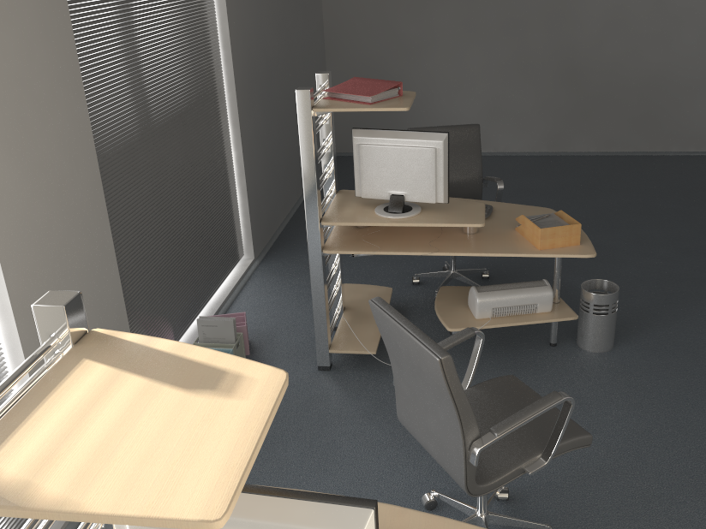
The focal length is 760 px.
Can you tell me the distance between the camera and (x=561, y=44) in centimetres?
767

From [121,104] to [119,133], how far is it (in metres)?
0.15

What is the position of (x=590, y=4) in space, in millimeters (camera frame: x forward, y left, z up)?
(7481, -2360, 2581)

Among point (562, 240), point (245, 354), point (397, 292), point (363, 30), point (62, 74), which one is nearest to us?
point (62, 74)

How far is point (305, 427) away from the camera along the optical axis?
3782 millimetres

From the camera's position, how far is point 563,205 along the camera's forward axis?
6607 mm

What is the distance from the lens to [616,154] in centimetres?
799

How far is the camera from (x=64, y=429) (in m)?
1.30

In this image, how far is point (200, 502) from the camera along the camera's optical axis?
3.66ft

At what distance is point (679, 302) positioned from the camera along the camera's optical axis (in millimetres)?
4804

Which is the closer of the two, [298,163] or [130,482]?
[130,482]

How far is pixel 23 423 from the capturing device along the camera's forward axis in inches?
52.3

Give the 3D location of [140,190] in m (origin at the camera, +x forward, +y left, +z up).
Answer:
(3.97, 1.10, 0.38)

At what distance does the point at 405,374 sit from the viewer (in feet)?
8.93

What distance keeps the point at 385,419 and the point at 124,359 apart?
244 centimetres

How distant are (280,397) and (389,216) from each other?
2.60 meters

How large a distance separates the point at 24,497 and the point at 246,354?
131 inches

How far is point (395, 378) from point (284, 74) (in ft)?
13.8

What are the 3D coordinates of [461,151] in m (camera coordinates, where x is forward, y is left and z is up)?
(5.07, -0.73, 0.75)

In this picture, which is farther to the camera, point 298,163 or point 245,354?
point 298,163

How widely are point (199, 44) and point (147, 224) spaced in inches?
52.7

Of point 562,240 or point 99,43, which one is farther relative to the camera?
point 562,240

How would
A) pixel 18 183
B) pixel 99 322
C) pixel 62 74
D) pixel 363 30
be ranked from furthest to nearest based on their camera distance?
1. pixel 363 30
2. pixel 99 322
3. pixel 62 74
4. pixel 18 183
